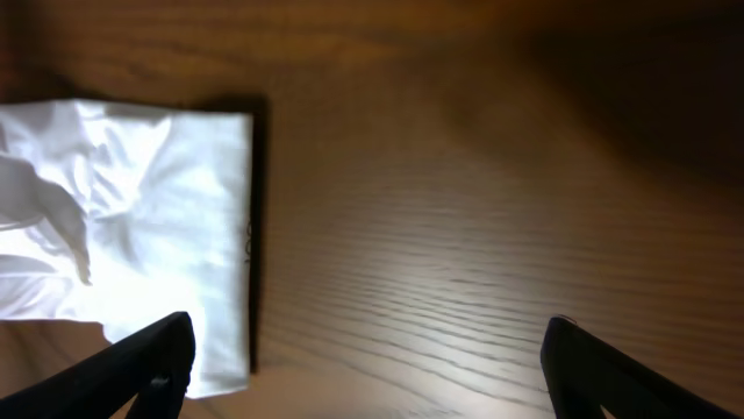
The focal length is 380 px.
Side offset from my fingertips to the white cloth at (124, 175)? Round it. Left: 16 centimeters.
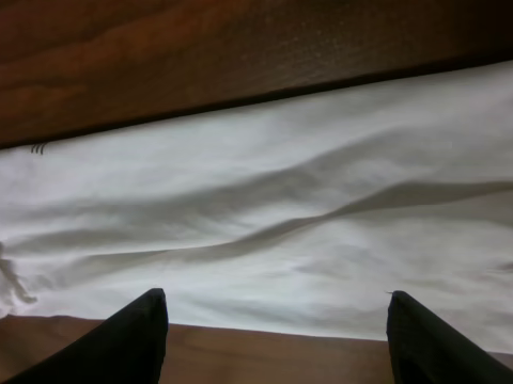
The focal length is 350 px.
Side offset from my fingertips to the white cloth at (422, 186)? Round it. Right: 7 centimeters.
